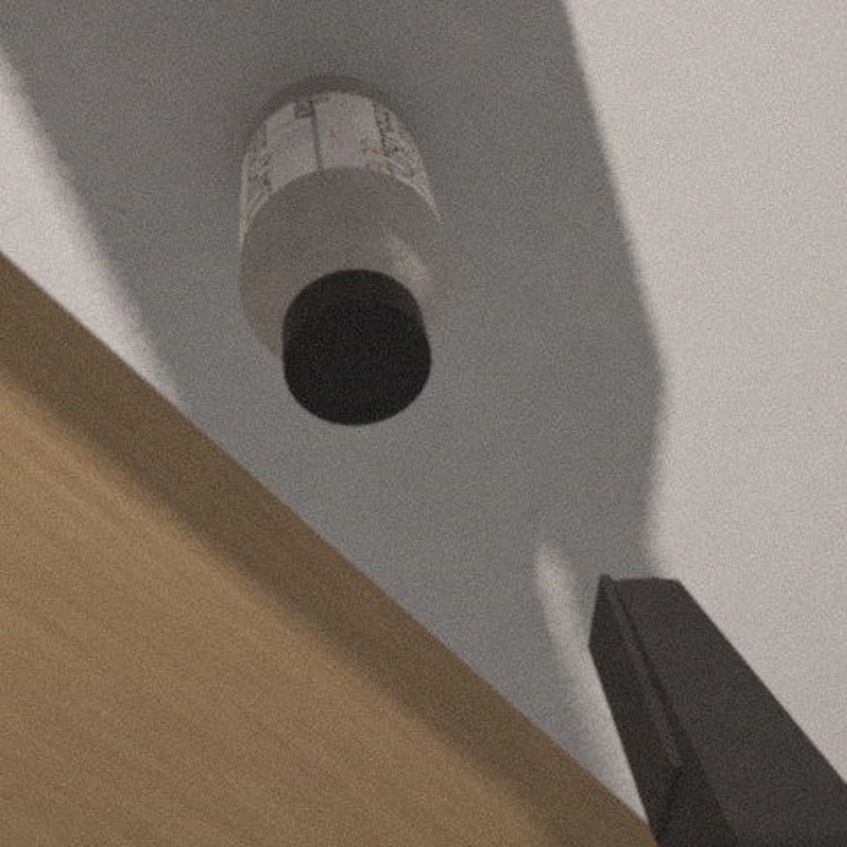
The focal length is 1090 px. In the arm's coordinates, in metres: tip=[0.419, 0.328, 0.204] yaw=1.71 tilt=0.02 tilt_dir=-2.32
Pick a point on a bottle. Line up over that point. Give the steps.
Bottle: at (341, 249)
Where the gripper would land: (232, 15)
Error right in the image ~ 0.022 m
Error up in the image ~ -0.024 m
Image right, in the arm's axes = (cos(yaw), sin(yaw)) = (cos(1.71), sin(1.71)) = (-0.139, 0.990)
Image up, in the arm's axes = (-sin(yaw), cos(yaw)) = (-0.990, -0.139)
Move = error right * image right + error up * image up = 0.022 * (-0.139, 0.990) + (-0.024) * (-0.990, -0.139) = (0.021, 0.025) m
New position = tip + move = (0.419, 0.328) + (0.021, 0.025) = (0.440, 0.353) m
Distance to move = sqrt(0.021**2 + 0.025**2) = 0.033 m
Lined up before the move (within 0.02 m)? 0.033 >= 0.02, so no
